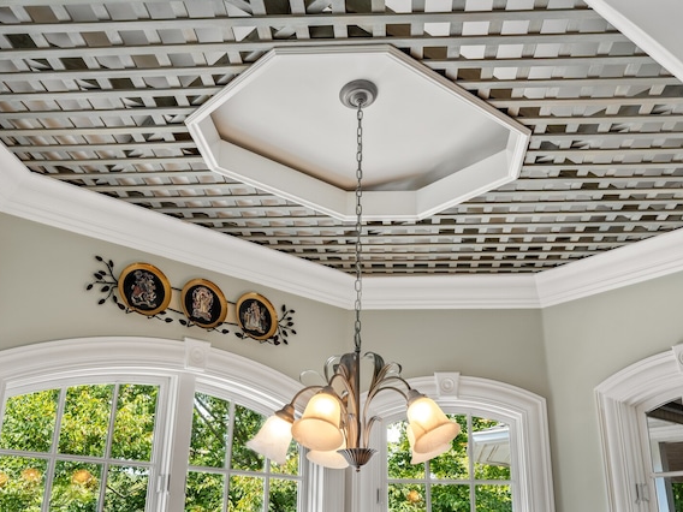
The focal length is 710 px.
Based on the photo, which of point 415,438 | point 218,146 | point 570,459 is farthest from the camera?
point 570,459

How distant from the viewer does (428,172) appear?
349 centimetres

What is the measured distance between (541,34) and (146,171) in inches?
71.0

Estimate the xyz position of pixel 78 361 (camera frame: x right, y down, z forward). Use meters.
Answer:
(-1.16, 0.47, 3.17)

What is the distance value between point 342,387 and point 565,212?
5.14ft

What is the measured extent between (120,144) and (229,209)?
0.68 metres

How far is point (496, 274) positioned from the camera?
13.6 feet

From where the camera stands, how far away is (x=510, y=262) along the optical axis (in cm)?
406

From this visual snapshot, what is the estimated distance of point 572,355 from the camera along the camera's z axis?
3972 mm

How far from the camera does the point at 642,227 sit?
3662 millimetres

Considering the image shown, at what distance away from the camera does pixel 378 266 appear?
4113 mm

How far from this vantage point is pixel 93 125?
2.90 m

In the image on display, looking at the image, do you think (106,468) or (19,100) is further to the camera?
(106,468)

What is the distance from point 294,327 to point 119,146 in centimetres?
146

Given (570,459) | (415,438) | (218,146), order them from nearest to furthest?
(415,438), (218,146), (570,459)

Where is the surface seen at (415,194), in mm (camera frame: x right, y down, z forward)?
(370, -309, 3540)

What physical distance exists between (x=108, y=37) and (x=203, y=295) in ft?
5.11

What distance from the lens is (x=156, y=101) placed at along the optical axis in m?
2.78

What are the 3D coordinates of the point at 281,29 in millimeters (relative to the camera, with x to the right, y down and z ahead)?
(-197, -752, 2360)

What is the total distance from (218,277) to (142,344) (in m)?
0.58

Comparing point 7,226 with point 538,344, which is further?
point 538,344

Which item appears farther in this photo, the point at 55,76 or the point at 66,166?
the point at 66,166

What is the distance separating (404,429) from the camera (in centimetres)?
400
